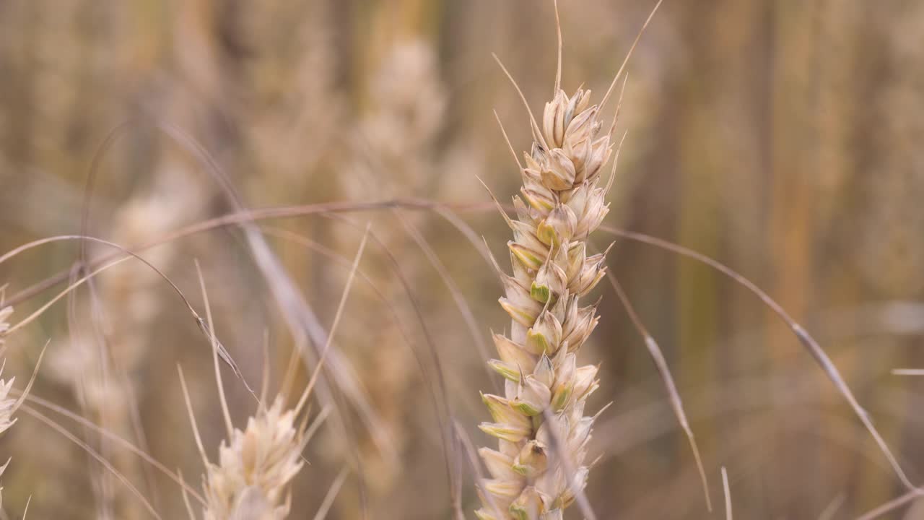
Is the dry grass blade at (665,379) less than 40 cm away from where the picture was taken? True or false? true
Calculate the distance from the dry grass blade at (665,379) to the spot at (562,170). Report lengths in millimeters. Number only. 36
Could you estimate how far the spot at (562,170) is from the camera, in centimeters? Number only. 15.3
